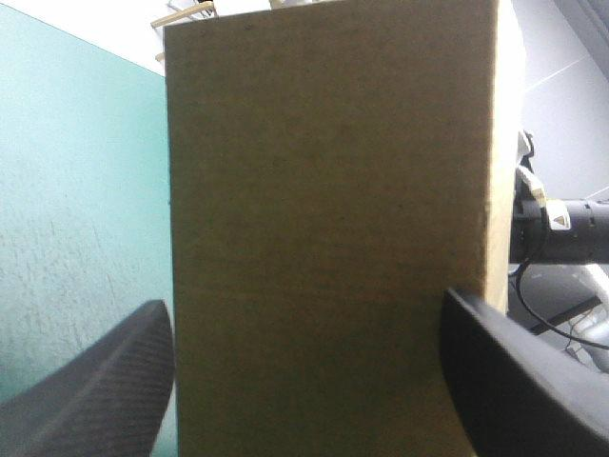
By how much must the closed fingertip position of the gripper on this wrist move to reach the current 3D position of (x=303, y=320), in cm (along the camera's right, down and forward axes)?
(-0.1, 0.0, 0.8)

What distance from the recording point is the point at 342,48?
117mm

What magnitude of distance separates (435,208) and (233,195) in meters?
0.054

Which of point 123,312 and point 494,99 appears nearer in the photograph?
point 494,99

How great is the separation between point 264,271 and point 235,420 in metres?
0.045

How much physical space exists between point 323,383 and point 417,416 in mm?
25

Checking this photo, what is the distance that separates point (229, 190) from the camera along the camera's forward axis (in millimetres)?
130

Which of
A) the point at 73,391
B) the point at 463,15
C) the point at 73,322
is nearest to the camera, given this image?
the point at 73,391

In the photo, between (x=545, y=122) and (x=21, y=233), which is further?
(x=545, y=122)

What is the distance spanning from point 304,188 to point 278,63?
33 millimetres

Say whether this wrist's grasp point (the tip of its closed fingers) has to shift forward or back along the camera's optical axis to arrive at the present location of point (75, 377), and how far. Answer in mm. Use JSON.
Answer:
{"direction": "back", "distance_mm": 38}

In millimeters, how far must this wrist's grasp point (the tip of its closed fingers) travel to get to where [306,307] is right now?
8

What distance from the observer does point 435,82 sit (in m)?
0.112

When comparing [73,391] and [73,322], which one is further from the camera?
[73,322]

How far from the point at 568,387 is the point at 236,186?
3.47 inches

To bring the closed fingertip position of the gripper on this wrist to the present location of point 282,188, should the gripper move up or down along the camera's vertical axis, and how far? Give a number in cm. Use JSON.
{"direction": "up", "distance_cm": 3.6}

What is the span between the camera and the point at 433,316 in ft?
0.385

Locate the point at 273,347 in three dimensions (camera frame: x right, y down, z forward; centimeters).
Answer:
(-0.8, 4.0, 13.1)

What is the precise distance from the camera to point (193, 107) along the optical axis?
0.131 meters

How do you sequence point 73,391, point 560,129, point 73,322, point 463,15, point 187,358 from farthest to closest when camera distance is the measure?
point 560,129 > point 73,322 > point 187,358 > point 463,15 > point 73,391

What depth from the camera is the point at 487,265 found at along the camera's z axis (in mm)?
115

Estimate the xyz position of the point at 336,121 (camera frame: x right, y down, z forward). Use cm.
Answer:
(0.9, -2.1, 12.0)

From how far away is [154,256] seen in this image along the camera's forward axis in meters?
0.554

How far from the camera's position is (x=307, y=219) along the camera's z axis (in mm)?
125

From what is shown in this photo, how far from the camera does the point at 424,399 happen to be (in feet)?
0.394

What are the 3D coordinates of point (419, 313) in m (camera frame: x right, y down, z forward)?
(0.030, 0.027, 0.118)

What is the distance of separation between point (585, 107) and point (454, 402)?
2876mm
